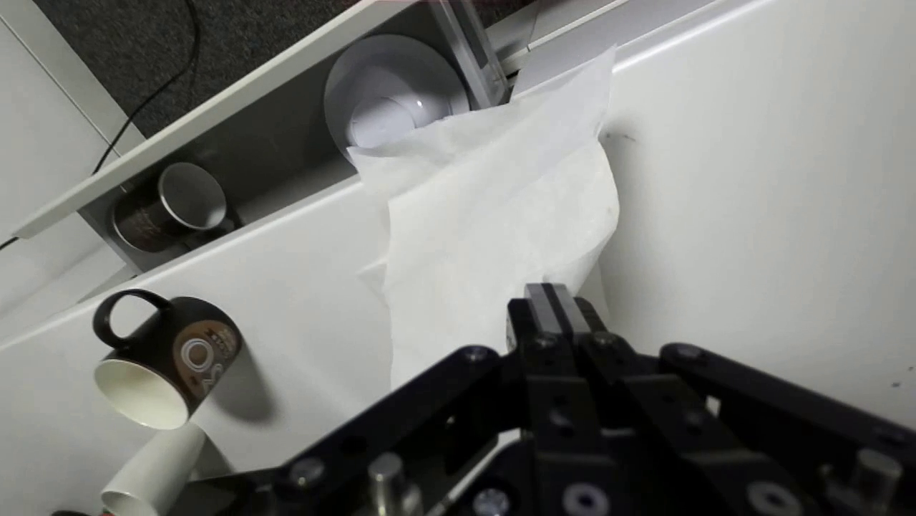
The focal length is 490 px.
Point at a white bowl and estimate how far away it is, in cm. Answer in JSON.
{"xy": [394, 87], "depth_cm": 48.6}
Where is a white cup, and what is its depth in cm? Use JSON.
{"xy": [158, 466], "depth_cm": 54.6}
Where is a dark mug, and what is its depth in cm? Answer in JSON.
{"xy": [154, 214], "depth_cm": 58.1}
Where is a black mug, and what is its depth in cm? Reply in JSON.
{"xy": [193, 336], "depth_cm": 44.3}
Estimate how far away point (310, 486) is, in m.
0.081
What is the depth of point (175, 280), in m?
0.469
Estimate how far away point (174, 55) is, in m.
1.317
